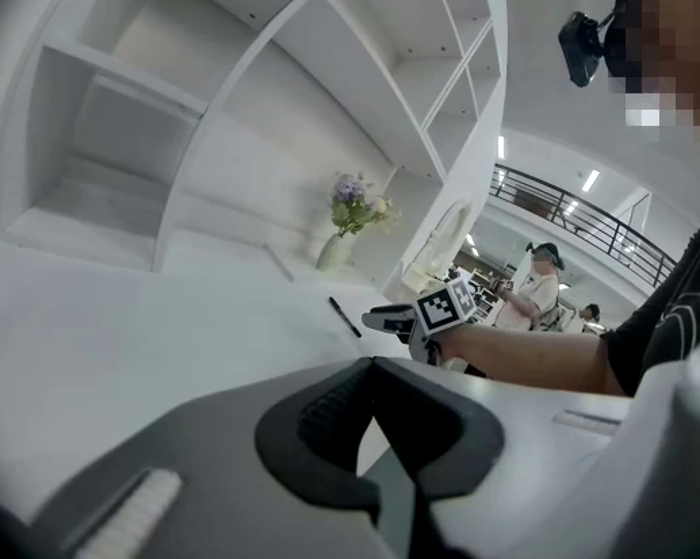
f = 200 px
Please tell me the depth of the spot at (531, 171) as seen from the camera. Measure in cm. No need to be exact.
336

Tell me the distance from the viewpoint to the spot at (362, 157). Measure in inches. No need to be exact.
27

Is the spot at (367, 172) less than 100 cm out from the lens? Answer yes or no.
yes

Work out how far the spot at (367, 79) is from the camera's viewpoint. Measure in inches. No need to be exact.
13

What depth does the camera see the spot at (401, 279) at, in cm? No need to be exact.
146

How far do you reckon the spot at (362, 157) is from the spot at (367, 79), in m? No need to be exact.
0.35

